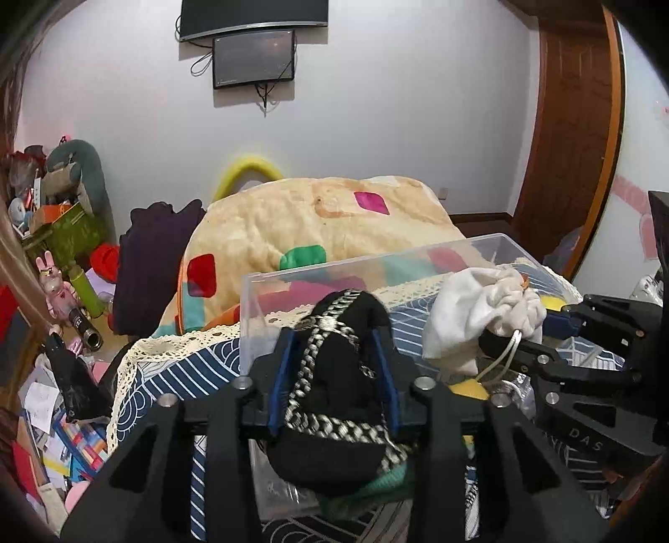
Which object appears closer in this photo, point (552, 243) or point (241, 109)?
point (241, 109)

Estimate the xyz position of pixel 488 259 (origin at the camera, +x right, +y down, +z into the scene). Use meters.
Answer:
(0.165, -0.011, 0.243)

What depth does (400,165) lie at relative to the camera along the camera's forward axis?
1.483 metres

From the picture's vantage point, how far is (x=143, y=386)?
169 millimetres

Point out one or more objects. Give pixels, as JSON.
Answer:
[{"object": "wooden door", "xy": [573, 125]}, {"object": "silver chain", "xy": [339, 426]}, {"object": "clear plastic bin", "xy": [335, 267]}]

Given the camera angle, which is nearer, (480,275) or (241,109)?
(480,275)

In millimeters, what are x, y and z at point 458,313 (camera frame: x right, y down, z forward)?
(76, 27, 143)

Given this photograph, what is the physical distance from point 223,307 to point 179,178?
110.9 cm

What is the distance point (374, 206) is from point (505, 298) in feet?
1.843

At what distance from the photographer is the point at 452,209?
1813mm

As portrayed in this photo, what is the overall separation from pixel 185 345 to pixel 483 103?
2035 mm

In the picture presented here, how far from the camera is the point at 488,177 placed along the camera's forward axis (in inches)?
67.17

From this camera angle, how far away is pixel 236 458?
1.86 inches

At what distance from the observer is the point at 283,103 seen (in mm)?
1094

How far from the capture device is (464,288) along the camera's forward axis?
0.488 feet

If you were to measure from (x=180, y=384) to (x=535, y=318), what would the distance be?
27.1 centimetres

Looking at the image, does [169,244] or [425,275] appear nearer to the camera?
[425,275]

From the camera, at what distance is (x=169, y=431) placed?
0.171ft
